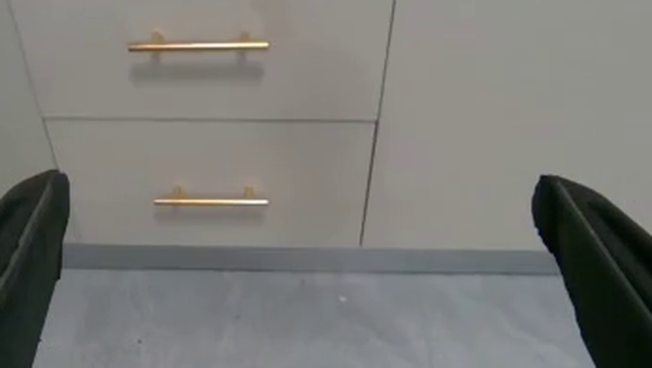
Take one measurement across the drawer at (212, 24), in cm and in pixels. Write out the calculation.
True size ~ 39.2 cm
Opposite edges: (17, 24), (389, 24)
Size in the image = 389 - 17 = 372 px
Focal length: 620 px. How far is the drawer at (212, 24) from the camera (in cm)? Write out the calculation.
Distance = focal length * true size / size in the image = 620 * 39.2 / 372 = 65.3 cm
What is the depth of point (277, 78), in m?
0.682
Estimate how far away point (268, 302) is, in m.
0.921
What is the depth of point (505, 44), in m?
0.648
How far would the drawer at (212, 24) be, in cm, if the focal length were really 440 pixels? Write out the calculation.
Distance = focal length * true size / size in the image = 440 * 39.2 / 372 = 46.4 cm
